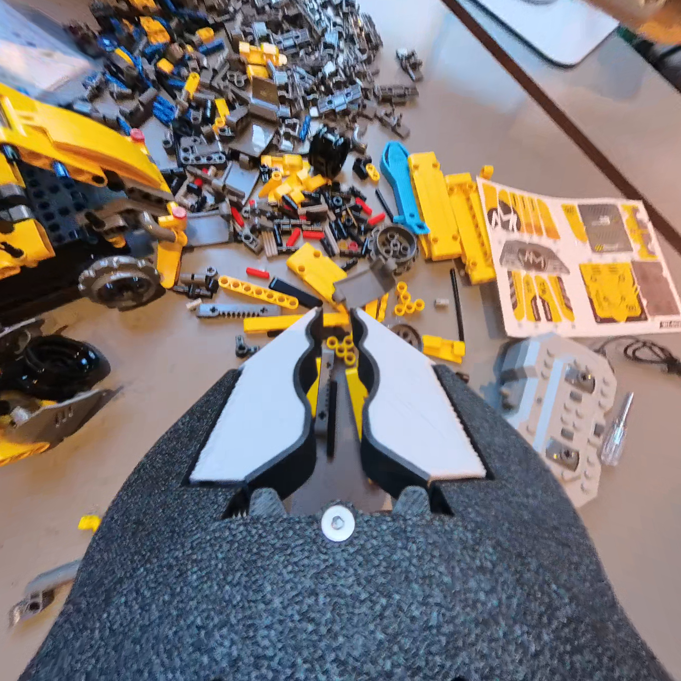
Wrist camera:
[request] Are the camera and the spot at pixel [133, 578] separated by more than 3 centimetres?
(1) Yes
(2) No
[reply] 1
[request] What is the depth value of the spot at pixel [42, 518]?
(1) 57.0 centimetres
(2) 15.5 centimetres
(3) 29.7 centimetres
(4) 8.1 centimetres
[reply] 2
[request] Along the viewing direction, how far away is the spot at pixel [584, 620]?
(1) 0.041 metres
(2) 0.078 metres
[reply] 1
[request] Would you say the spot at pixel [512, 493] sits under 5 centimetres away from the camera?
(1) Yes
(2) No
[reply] 2
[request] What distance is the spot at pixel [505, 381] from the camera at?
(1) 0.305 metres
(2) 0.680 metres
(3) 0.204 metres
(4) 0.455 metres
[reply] 3
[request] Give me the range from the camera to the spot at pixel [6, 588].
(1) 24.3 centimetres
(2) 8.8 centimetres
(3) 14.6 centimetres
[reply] 3
